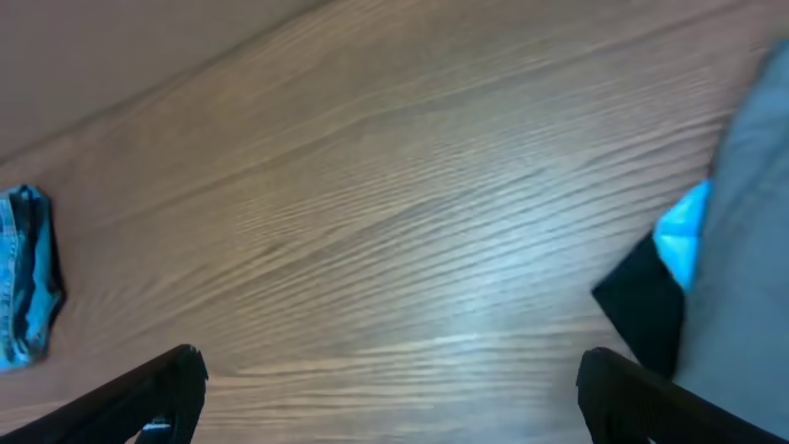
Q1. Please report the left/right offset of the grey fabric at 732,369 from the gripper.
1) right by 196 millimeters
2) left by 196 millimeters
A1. 1)

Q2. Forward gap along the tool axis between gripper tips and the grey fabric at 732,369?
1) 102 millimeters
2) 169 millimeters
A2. 1)

